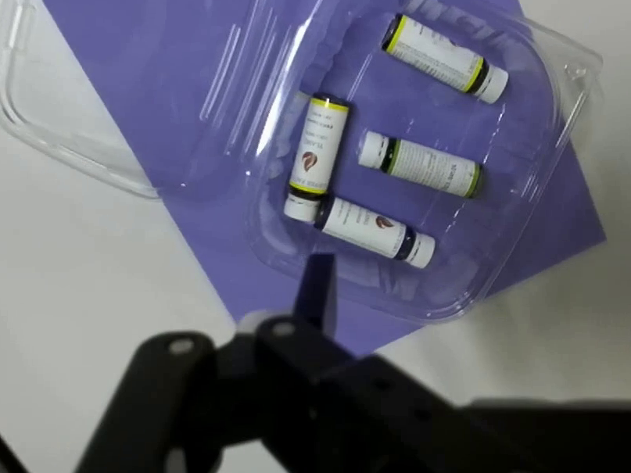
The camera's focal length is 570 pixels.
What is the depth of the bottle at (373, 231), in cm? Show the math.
Real size ~ 8.0 cm
Edge pixels: (318, 210), (432, 255)
Apparent size = sqrt((432 - 318)**2 + (255 - 210)**2) = 123 px
Depth = focal length * real size / apparent size = 570 * 8.0 / 123 = 37.1 cm
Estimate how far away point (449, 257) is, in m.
0.399
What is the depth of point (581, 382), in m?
0.435
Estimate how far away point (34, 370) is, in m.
0.398
